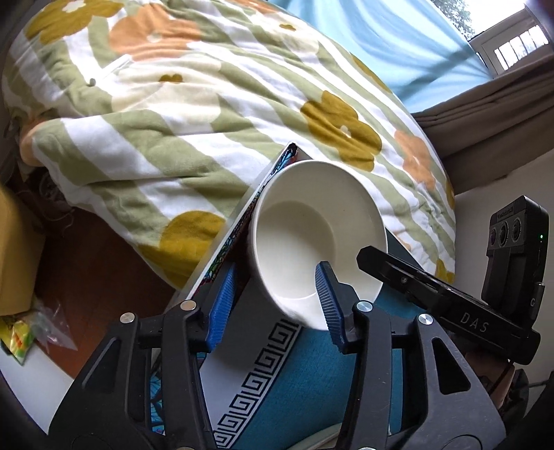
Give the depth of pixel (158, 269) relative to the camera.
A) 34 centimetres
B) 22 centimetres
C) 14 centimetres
A
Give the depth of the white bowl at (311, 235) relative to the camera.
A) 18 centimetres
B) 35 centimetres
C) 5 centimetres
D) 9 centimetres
A
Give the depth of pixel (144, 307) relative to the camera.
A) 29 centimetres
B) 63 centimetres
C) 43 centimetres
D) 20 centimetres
B
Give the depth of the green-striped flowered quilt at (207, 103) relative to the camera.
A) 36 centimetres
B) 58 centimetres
A
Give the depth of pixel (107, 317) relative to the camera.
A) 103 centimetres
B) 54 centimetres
B
